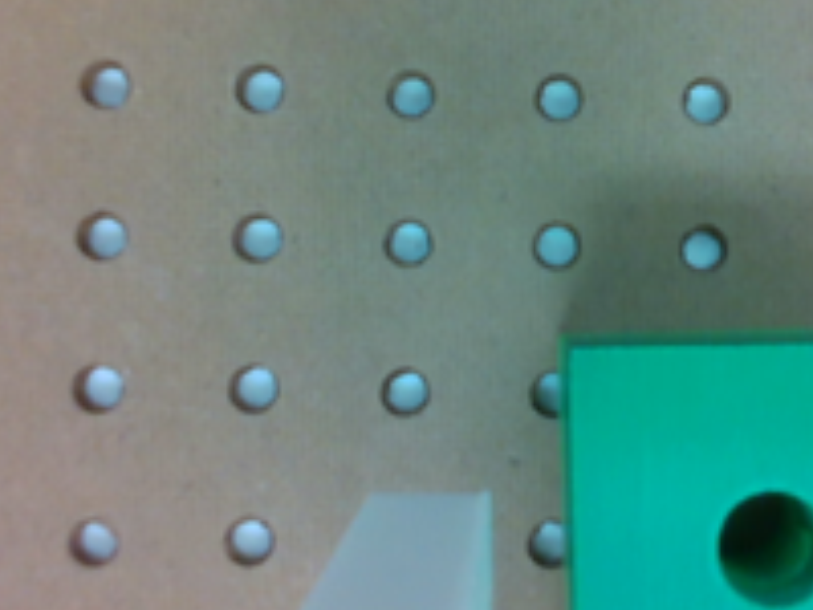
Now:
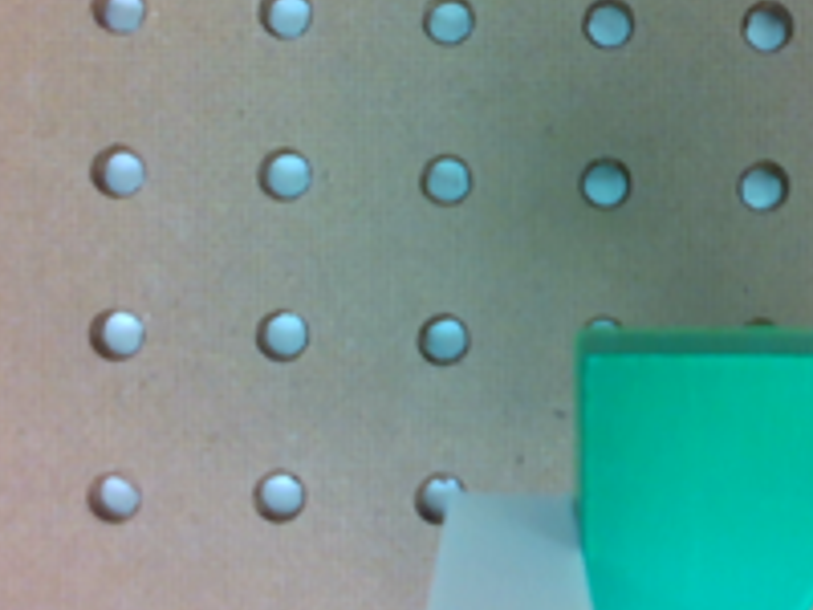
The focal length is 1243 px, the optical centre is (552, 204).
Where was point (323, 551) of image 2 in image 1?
[290, 593]
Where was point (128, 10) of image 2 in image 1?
[113, 87]
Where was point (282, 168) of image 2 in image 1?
[255, 232]
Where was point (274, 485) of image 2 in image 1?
[244, 531]
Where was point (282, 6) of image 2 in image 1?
[257, 83]
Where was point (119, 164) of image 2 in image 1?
[103, 229]
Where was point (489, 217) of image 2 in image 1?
[448, 278]
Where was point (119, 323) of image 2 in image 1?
[101, 377]
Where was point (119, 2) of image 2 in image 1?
[106, 79]
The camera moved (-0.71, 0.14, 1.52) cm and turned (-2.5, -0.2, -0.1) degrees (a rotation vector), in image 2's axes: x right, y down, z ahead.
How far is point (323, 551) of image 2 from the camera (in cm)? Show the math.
Match in image 1: (290, 593)
Lens distortion: small
With the camera's turn undone = (290, 593) rotated by (2.5, 0.2, 0.1) degrees = (297, 534)
Parallax in x = 297 - 323 = -26 px
Pixels from centre = 297 - 552 = -255 px
Depth = (focal length * move right - pixels from centre * move ahead) / parallax = (1243 * (-0.71) - (-255) * 1.52) / (-26) = (-882.53 - (-387.6)) / (-26) = -494.93 / (-26) = 19.0 cm
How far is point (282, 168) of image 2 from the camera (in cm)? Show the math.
Match in image 1: (255, 232)
Lens distortion: small
With the camera's turn undone = (255, 232) rotated by (2.5, 0.2, 0.1) degrees = (260, 177)
Parallax in x = 260 - 282 = -22 px
Pixels from centre = 260 - 552 = -292 px
Depth = (focal length * move right - pixels from centre * move ahead) / parallax = (1243 * (-0.71) - (-292) * 1.52) / (-22) = (-882.53 - (-443.84)) / (-22) = -438.69 / (-22) = 19.9 cm
